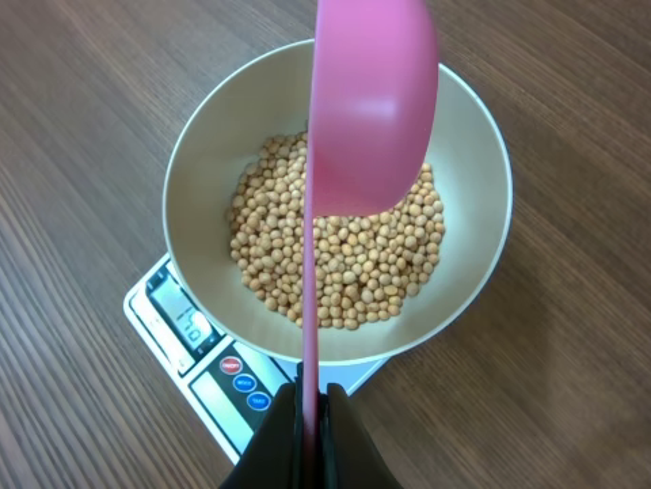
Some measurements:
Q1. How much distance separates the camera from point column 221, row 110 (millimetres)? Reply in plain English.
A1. In this image, the depth of point column 221, row 110 is roughly 238 millimetres.

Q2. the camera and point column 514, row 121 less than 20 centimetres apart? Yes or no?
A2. No.

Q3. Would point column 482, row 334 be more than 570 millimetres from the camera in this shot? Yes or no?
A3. No.

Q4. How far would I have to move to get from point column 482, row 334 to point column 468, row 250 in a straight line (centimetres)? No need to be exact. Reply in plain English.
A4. The distance of point column 482, row 334 from point column 468, row 250 is about 8 centimetres.

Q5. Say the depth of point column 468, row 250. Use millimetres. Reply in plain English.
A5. From the lens, point column 468, row 250 is about 225 millimetres away.

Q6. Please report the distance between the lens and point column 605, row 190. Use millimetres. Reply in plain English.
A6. Point column 605, row 190 has a depth from the camera of 296 millimetres.

